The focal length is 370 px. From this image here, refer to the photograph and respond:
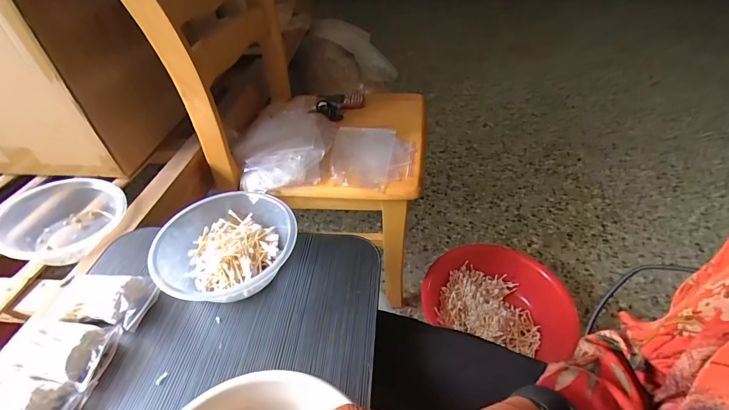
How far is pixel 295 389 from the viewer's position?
0.32 metres

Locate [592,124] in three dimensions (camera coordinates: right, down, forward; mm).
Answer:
(962, -341, 1541)

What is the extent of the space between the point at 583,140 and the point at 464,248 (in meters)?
0.89

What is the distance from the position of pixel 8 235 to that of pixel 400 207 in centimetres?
63.6

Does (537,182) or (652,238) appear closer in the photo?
(652,238)

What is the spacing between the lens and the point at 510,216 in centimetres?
119.4

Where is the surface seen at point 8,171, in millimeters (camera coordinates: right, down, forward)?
(-685, -64, 702)

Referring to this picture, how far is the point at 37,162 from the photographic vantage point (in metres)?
0.68

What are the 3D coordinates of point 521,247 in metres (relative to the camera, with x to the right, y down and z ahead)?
(0.472, 0.129, 1.101)

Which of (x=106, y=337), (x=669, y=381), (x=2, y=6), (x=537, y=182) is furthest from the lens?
(x=537, y=182)

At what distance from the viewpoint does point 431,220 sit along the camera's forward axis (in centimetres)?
119.2

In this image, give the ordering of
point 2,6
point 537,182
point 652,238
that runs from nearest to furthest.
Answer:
1. point 2,6
2. point 652,238
3. point 537,182

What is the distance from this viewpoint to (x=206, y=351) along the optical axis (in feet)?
1.33

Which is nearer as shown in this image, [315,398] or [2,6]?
[315,398]

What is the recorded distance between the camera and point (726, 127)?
1.48 meters

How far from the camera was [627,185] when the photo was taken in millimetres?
1282

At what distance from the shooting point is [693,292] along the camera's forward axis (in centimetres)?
28.7

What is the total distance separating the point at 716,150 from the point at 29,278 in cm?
205.3

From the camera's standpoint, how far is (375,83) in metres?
1.61

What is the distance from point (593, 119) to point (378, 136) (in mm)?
1248

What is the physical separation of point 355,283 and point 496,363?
18.5 centimetres

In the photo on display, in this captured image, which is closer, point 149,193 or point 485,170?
point 149,193

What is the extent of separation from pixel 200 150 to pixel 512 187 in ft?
3.43
